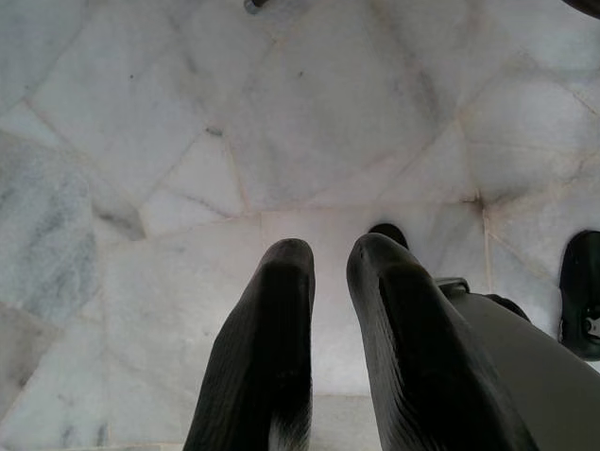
**farther from camera: the spot at pixel 420,127 than the spot at pixel 81,383?**
No.

**farther from camera: the spot at pixel 22,234 than the spot at pixel 329,136?**
Yes.

**Compute the norm of the vector from the spot at pixel 476,60 to the spot at pixel 282,44. [millimetres] No need to be exact. Number only.**
328

**Work out how far the spot at pixel 22,234 is from the spot at pixel 420,127. [millimetres] No need to be exact. Number only.**
788

**Please report the distance between the lens and the spot at pixel 385,30. [millimetres] No need to be exact. Number only.**
646

**Need depth of the spot at pixel 476,60 from the camera. [millimetres] No need to be exact. Number only.**
627

**If I'm looking through this camera, how far away is the spot at pixel 282,44? [millimetres] No need to be exact. Number only.**
674

